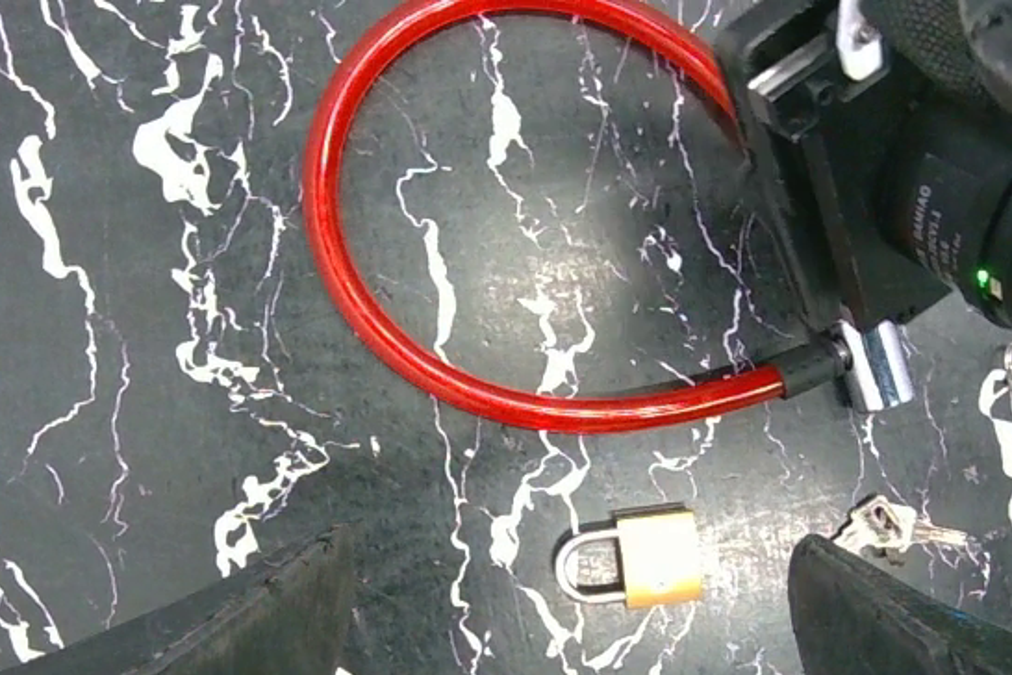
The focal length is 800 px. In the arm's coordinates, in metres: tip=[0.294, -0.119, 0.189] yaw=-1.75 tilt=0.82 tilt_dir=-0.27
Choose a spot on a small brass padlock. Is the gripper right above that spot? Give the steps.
Small brass padlock: pixel (651, 533)
Going straight down, the gripper lands at: (533, 468)
Error right in the picture ≈ 0.046 m
Error up in the picture ≈ -0.025 m
Picture right, in the arm's axes = (cos(yaw), sin(yaw)) = (cos(-1.75), sin(-1.75)) = (-0.178, -0.984)
Picture up, in the arm's axes = (-sin(yaw), cos(yaw)) = (0.984, -0.178)
Move = error right × picture right + error up × picture up = 0.046 × (-0.178, -0.984) + (-0.025) × (0.984, -0.178) = (-0.033, -0.041) m
Goal = tip + move = (0.294, -0.119) + (-0.033, -0.041) = (0.261, -0.160) m
Length of the move = √((-0.033)² + (-0.041)²) = 0.053 m
Lined up (within 0.02 m)? 0.053 ≥ 0.02, so no
